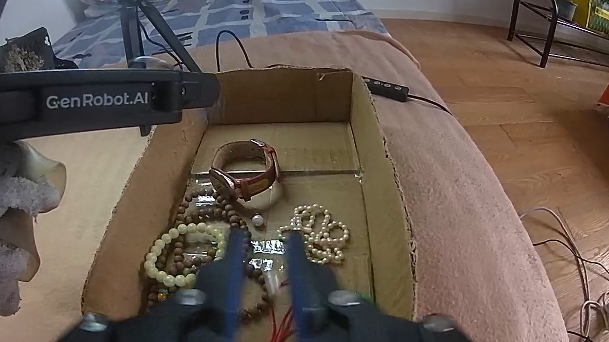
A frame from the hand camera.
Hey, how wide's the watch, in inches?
2.2
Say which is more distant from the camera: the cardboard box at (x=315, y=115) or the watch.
cardboard box
